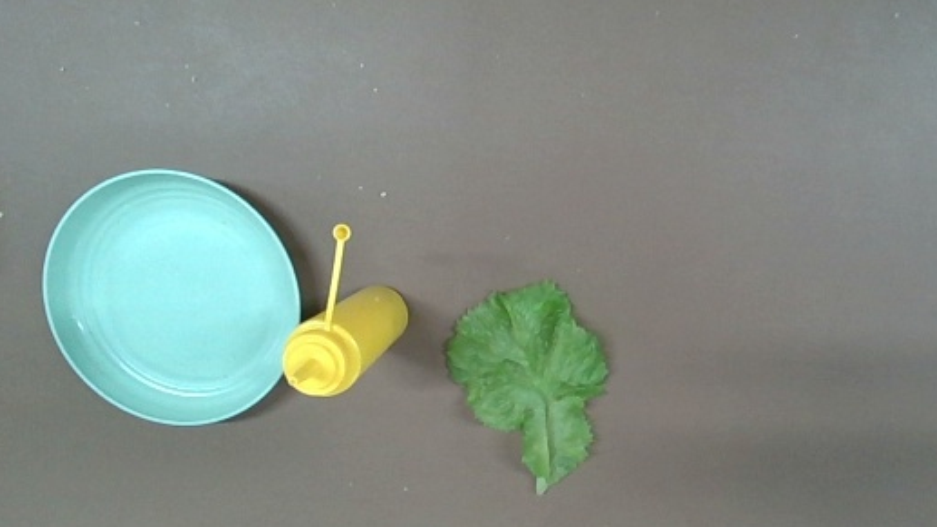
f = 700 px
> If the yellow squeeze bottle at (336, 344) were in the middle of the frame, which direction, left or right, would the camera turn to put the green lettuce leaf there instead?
Right.
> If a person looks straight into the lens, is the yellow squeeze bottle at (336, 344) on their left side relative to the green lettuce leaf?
No.
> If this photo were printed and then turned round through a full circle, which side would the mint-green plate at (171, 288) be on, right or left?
Left.
